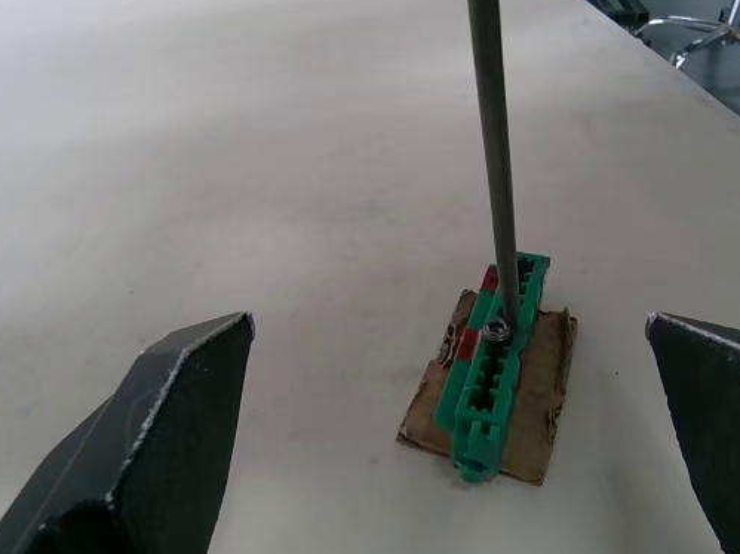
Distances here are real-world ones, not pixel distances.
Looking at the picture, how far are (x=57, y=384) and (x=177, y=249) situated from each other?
46 mm

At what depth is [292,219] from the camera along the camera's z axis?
0.163 metres

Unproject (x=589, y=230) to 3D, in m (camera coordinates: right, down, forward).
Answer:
(0.055, -0.012, 0.145)

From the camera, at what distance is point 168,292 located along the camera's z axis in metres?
0.147

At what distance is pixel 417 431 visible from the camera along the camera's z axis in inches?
4.26

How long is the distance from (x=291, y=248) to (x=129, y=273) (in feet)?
0.138

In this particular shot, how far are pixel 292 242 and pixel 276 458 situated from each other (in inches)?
2.51

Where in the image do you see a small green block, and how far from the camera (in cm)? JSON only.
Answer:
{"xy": [491, 363], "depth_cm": 10.5}

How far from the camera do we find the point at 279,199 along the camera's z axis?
171mm

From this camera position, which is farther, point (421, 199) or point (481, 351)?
point (421, 199)

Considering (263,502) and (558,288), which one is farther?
(558,288)

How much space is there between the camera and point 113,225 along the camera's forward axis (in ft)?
0.559

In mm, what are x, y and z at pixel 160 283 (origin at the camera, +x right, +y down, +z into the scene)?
(-52, 2, 150)

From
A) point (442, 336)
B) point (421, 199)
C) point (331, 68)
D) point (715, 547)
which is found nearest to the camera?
point (715, 547)

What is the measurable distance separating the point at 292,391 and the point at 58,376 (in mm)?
54

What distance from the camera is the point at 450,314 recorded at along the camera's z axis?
0.130m

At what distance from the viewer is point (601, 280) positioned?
5.16 inches

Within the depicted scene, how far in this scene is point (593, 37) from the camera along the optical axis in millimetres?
231
